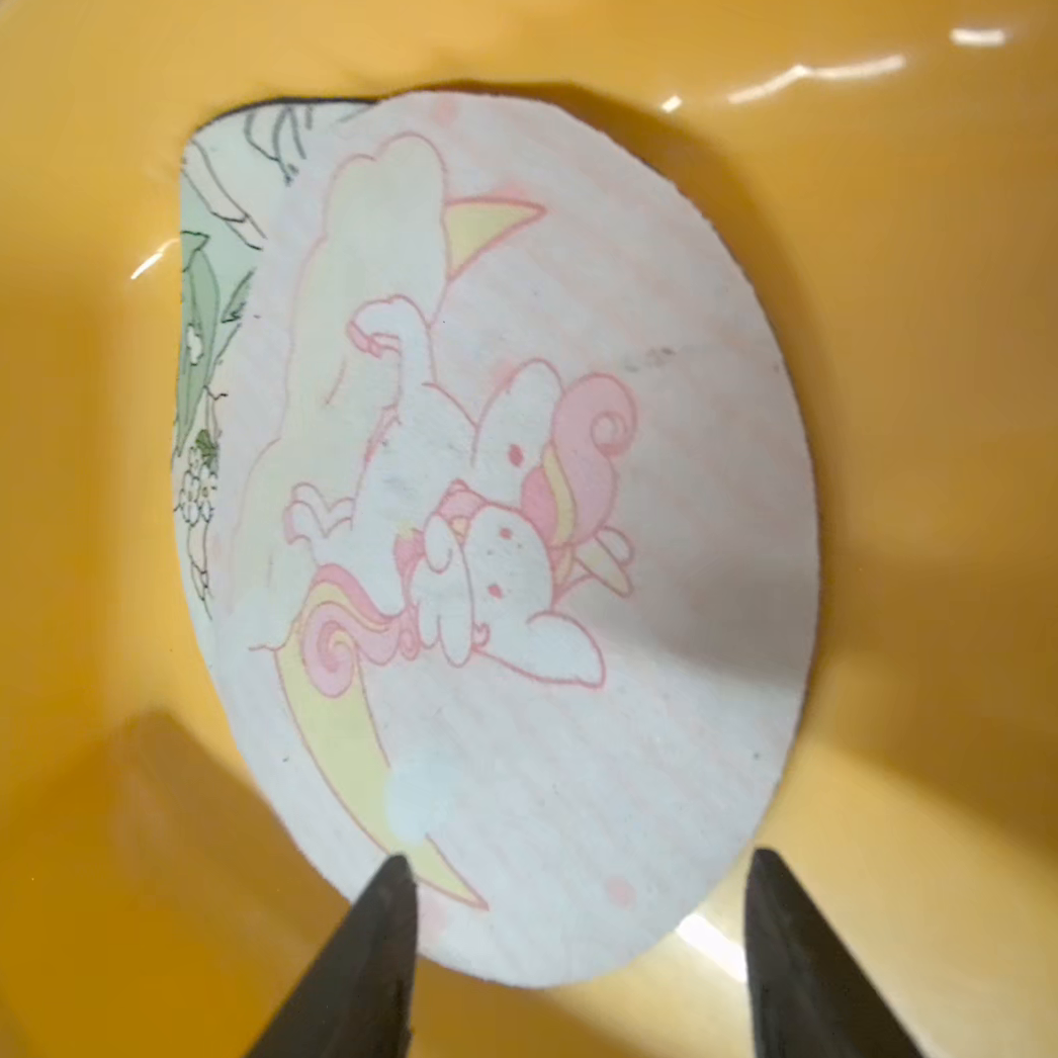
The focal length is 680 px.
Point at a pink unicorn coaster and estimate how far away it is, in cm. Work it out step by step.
Location: (514, 597)
Edge pixels: (489, 977), (532, 102)
Size in pixels = √((532 - 489)² + (977 - 102)²) = 876 px
True size ≈ 17.0 cm
Depth = focal length · true size / size in pixels = 680 · 17.0 / 876 = 13.2 cm
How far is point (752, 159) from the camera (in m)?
0.116
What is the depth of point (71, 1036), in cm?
19.3
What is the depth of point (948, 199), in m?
0.099
